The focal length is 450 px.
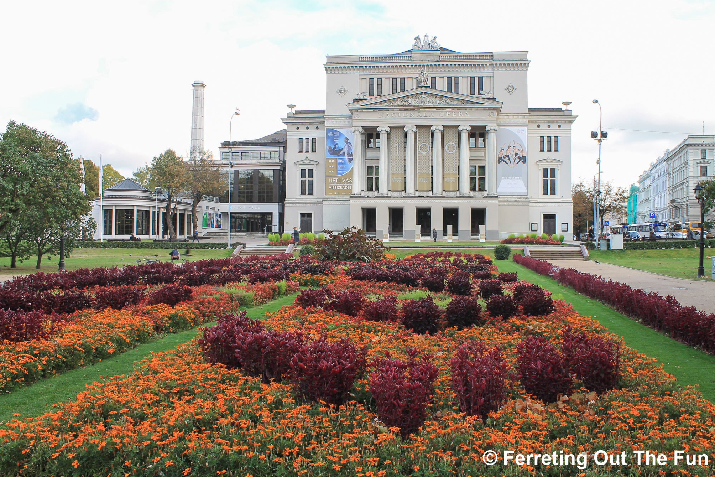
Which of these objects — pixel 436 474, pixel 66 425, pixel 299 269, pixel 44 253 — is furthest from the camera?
pixel 44 253

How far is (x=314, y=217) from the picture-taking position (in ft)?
190

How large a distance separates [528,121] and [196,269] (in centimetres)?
4834

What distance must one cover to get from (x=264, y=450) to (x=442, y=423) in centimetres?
185

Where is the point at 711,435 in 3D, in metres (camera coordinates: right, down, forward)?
(3.30, 1.83, 4.21)

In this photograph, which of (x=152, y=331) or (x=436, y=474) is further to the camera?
(x=152, y=331)

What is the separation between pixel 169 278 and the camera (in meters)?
15.4

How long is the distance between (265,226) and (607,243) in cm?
4785

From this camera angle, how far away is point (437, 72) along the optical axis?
55973mm

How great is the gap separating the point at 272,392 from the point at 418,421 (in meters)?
1.83

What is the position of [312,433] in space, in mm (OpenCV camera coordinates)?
(-444, 1911, 4426)

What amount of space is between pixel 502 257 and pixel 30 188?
26944 millimetres

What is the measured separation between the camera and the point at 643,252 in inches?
1433

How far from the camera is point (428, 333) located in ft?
28.9

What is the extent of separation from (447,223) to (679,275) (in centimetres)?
3429

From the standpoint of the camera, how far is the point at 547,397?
550 centimetres

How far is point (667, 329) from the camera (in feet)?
31.5

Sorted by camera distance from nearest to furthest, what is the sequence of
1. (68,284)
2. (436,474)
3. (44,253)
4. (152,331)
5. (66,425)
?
1. (436,474)
2. (66,425)
3. (152,331)
4. (68,284)
5. (44,253)

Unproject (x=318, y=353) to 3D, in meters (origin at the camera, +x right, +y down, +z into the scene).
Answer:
(-0.48, 1.43, 5.63)

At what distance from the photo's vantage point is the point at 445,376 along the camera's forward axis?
599cm

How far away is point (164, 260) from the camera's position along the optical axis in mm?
31398

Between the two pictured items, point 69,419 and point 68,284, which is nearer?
point 69,419

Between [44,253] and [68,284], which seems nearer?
[68,284]
